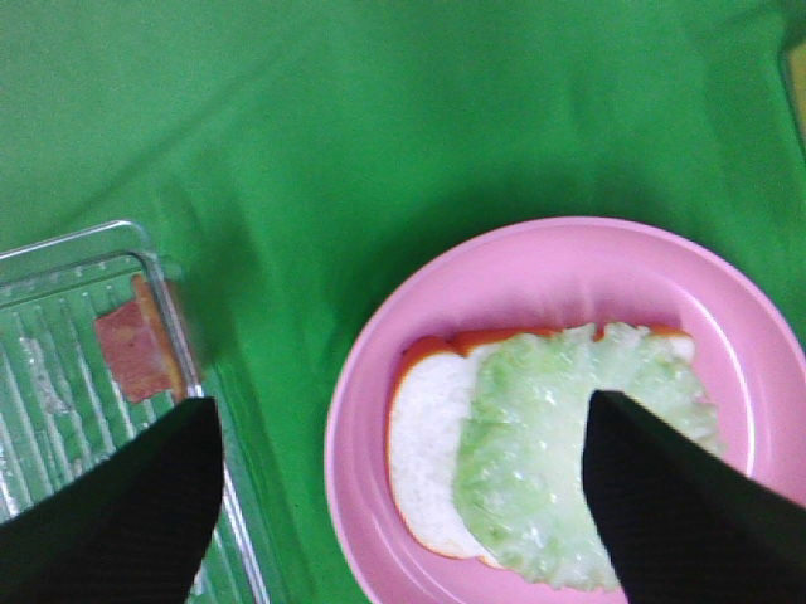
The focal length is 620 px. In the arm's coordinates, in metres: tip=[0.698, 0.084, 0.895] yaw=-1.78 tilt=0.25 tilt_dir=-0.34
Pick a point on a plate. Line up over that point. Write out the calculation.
Plate: at (556, 273)
Going straight down, the gripper lands at: (383, 316)
Error right in the picture ~ 0.076 m
Error up in the picture ~ 0.016 m
Picture right, in the arm's axes = (cos(yaw), sin(yaw)) = (cos(-1.78), sin(-1.78)) = (-0.208, -0.978)
Picture up, in the arm's axes = (-sin(yaw), cos(yaw)) = (0.978, -0.208)
Move = error right * picture right + error up * picture up = 0.076 * (-0.208, -0.978) + 0.016 * (0.978, -0.208) = (0.000, -0.078) m
Goal = tip + move = (0.698, 0.084) + (0.000, -0.078) = (0.698, 0.006) m
Distance to move = sqrt(0.000**2 + (-0.078)**2) = 0.078 m
Lined up already (within 0.02 m)? 0.078 >= 0.02, so no
